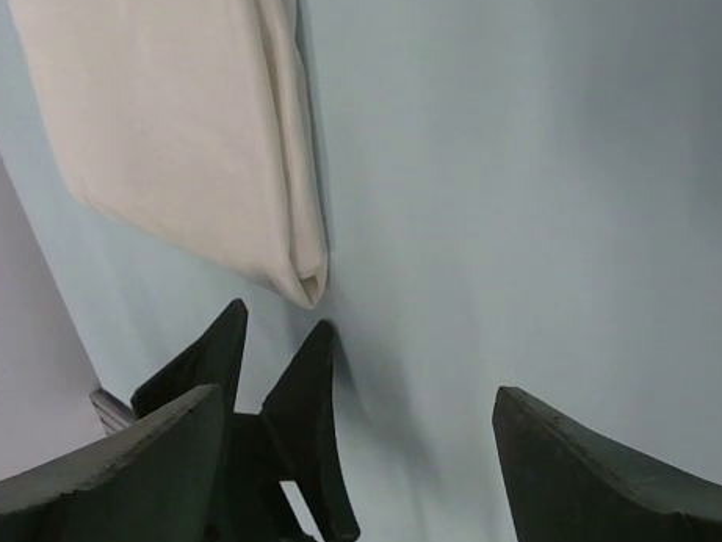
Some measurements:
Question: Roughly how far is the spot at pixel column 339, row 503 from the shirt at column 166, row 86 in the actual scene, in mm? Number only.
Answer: 261

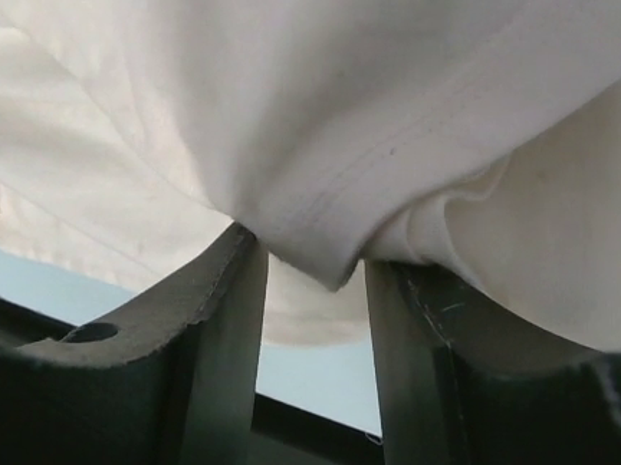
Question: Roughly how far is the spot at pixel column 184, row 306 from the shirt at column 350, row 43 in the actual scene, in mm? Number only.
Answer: 65

